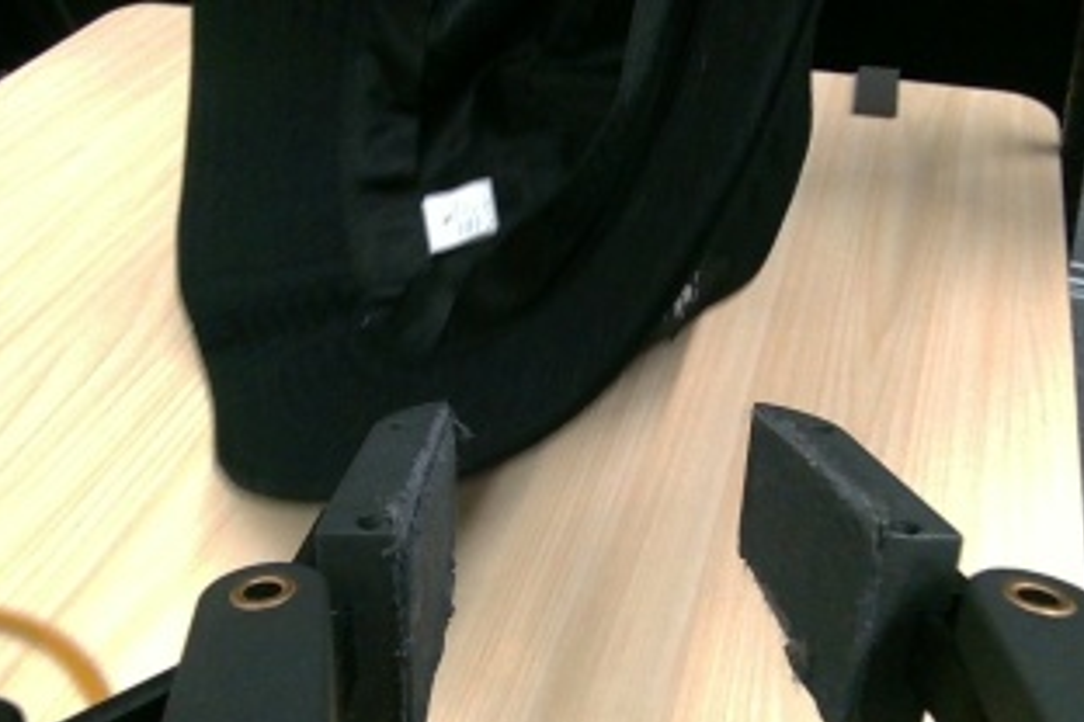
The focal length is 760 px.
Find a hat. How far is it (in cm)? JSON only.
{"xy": [491, 175], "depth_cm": 32.1}
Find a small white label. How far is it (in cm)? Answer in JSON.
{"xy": [460, 216], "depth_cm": 31.4}
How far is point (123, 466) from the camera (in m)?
0.268
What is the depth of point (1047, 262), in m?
0.307
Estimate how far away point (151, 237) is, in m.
0.354
